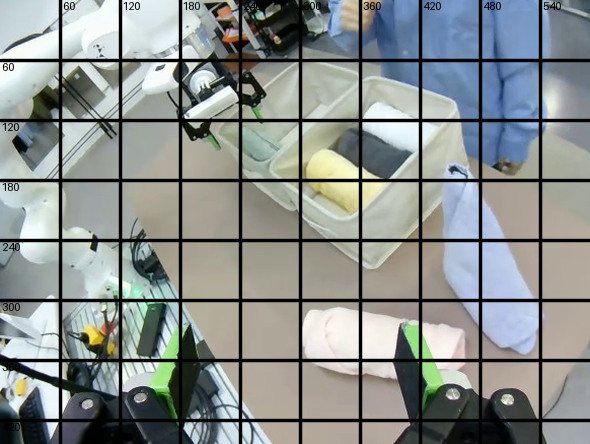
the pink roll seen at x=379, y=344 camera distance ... 18 inches
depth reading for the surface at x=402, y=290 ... 22 inches
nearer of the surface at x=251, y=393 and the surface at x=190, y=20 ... The surface at x=190, y=20
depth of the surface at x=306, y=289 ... 25 inches
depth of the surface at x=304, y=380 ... 21 inches
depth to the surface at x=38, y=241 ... 30 inches
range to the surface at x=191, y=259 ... 31 inches
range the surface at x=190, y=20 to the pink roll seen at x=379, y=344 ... 20 inches
